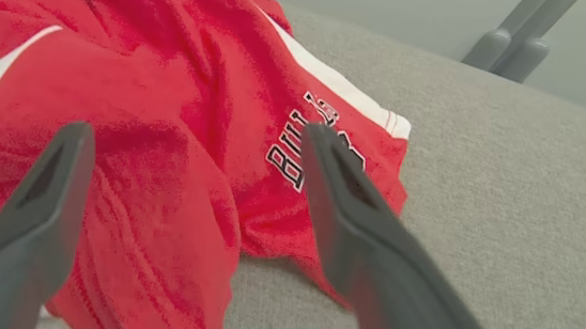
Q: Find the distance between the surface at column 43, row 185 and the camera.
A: approximately 8.6 cm
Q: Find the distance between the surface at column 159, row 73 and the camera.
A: approximately 23.8 cm
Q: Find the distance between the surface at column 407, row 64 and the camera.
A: approximately 41.9 cm
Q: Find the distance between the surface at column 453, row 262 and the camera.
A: approximately 31.1 cm
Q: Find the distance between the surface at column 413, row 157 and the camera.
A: approximately 35.0 cm
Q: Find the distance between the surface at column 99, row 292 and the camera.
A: approximately 16.7 cm
